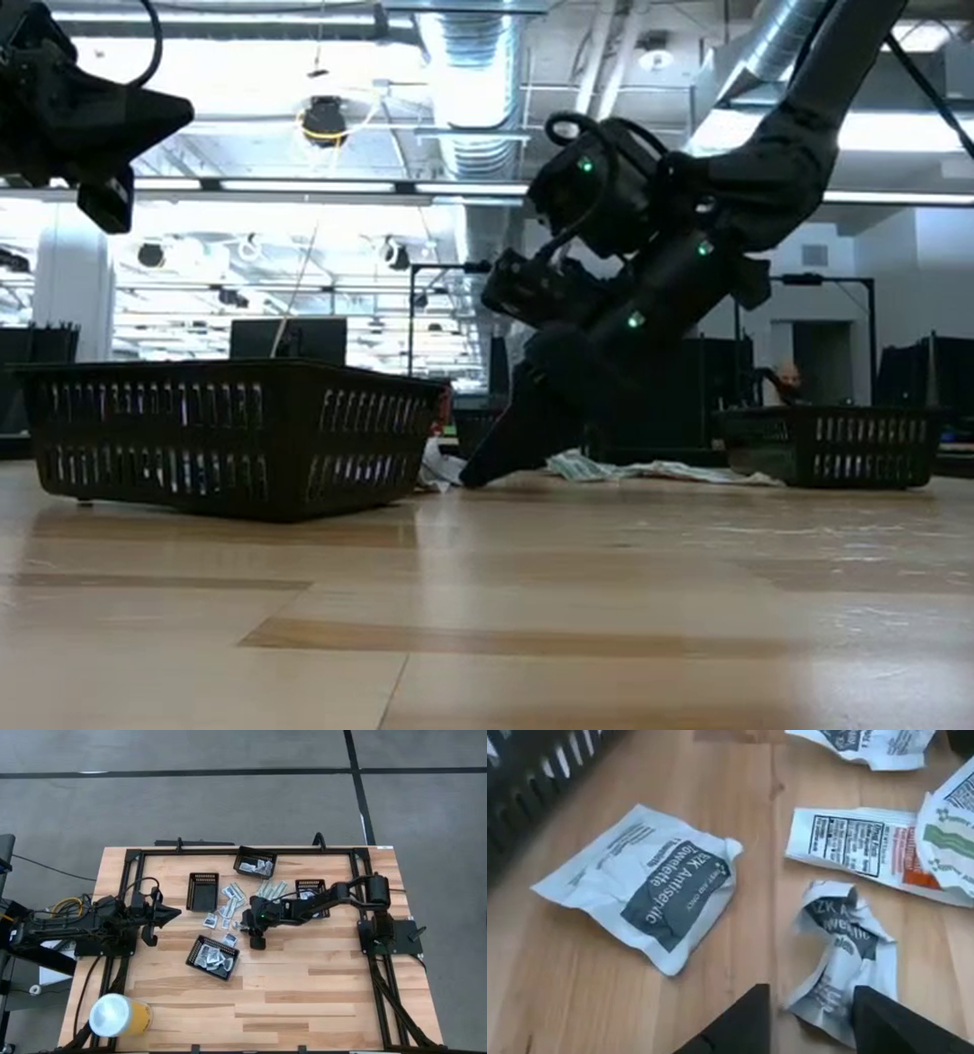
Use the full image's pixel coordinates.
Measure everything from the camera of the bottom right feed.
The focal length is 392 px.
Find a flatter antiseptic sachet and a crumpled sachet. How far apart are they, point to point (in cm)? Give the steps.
Flatter antiseptic sachet: pixel (645, 883), depth ≈ 12.0 cm
Crumpled sachet: pixel (834, 960), depth ≈ 11.0 cm
Offset in the image plane ≈ 6.1 cm
Depth offset = 12.0 − 11.0 = 1.0 cm
Distance = √(offset in the image plane² + depth offset²) = √(6.1² + 1.0²) = 6.2 cm
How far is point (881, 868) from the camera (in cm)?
12.9
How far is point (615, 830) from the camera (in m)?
0.13
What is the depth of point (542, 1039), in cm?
10.6
